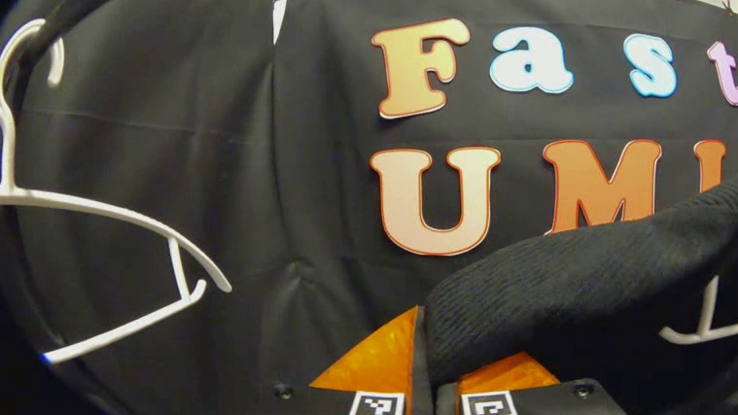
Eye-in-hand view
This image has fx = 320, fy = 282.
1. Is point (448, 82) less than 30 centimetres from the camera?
no
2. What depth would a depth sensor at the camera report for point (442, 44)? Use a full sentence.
The camera is separated from point (442, 44) by 68 centimetres.
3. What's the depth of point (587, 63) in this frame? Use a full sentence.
Point (587, 63) is at a depth of 57 centimetres.
